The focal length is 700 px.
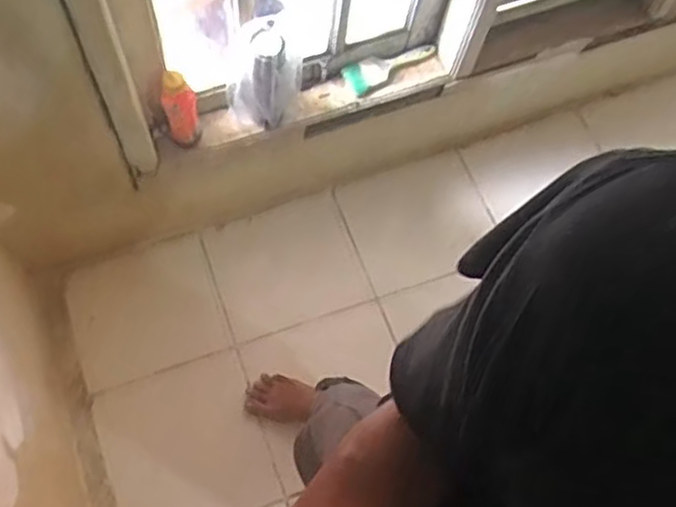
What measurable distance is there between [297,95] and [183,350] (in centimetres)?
57.8

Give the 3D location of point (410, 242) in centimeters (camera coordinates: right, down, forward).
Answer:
(15.9, -2.4, 157.3)

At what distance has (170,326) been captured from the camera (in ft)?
4.63

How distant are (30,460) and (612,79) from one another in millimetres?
1334

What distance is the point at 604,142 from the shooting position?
68.66 inches

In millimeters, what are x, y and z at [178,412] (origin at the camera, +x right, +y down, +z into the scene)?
(-285, 285, 1239)

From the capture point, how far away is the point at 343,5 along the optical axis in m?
1.09

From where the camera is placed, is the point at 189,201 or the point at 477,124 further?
the point at 477,124

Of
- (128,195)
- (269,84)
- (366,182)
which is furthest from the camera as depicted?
(366,182)

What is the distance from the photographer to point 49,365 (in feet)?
3.91

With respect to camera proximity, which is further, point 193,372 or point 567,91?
point 567,91

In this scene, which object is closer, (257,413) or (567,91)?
(257,413)

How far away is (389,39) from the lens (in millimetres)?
1251

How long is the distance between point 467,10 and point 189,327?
2.612 ft

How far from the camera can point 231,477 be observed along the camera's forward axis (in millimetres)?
1232

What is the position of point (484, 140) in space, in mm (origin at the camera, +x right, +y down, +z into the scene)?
(315, -245, 1554)

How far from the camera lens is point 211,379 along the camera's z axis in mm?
1279

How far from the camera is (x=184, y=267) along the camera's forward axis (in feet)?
4.51

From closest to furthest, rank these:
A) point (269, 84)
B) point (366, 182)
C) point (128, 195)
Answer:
point (269, 84) < point (128, 195) < point (366, 182)

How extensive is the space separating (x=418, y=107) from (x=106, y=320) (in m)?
0.74

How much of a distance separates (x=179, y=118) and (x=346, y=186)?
0.44m

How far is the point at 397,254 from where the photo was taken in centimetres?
157.9

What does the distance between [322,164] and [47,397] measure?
2.133 ft
